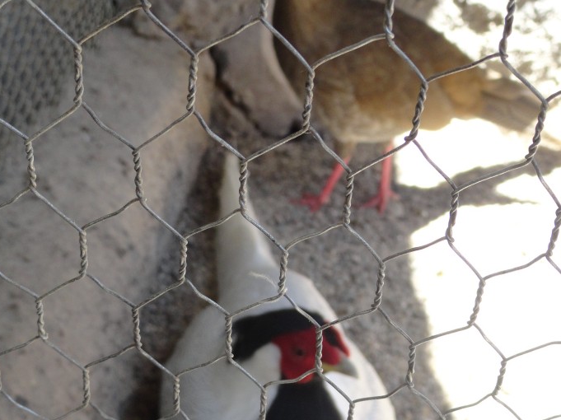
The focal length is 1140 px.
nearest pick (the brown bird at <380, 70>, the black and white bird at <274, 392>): the black and white bird
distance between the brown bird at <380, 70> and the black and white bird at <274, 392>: 0.61 metres
